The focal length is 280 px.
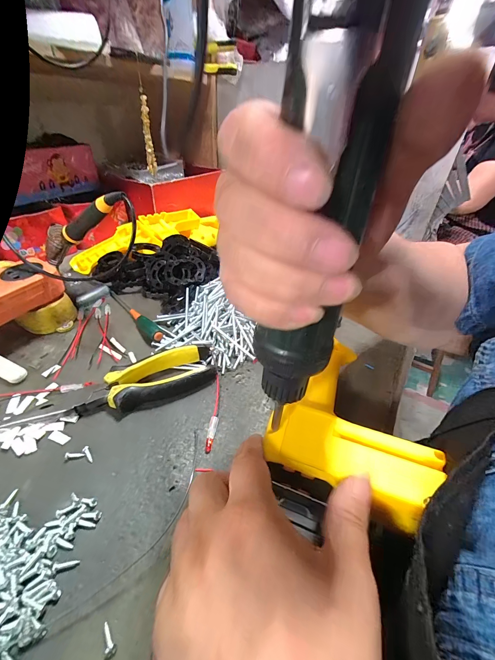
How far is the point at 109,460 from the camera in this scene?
0.741 ft

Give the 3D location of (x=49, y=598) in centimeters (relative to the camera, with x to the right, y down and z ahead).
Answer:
(-11.1, 15.0, 16.2)

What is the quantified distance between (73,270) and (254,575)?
1.671 ft

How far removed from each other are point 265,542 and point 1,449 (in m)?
0.235

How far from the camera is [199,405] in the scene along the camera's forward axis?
269mm

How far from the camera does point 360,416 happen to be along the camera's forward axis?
10.92 inches

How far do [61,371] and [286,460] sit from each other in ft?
0.830

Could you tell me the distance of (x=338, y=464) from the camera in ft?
0.595

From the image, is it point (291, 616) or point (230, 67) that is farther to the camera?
point (230, 67)

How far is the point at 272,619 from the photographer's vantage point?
105mm

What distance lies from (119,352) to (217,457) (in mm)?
169

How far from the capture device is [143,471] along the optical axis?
22.0cm

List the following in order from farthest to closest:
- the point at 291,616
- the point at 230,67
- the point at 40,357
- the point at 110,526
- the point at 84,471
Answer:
the point at 230,67
the point at 40,357
the point at 84,471
the point at 110,526
the point at 291,616

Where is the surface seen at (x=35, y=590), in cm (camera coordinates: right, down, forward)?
(-12.0, 14.6, 16.3)

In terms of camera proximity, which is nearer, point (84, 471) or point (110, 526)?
point (110, 526)

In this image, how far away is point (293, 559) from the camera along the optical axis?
0.392ft

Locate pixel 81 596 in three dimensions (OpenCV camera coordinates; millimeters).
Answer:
(-95, 152, 166)

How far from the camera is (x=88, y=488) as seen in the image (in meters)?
0.209

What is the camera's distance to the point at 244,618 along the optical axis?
0.353 ft

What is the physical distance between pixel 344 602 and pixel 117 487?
0.166 meters

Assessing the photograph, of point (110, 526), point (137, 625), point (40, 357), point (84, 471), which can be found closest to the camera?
point (137, 625)

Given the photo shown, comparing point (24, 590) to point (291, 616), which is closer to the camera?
point (291, 616)

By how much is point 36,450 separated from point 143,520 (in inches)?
4.38
